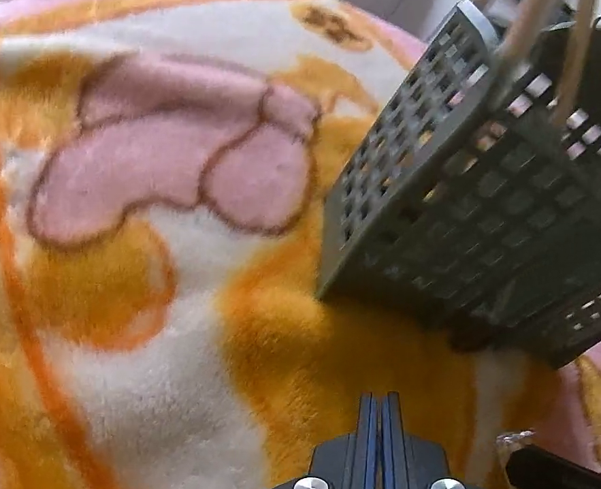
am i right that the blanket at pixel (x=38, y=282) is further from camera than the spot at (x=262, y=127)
no
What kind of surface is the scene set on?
A soft, fuzzy cloth with an orange, white and pink pattern.
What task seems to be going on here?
Possibly moving something into or out of a container
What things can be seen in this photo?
A dark grey plastic basket with square holes, a fuzzy patterned blanket, gripper fingers, and a black object with a clear, shiny tip.
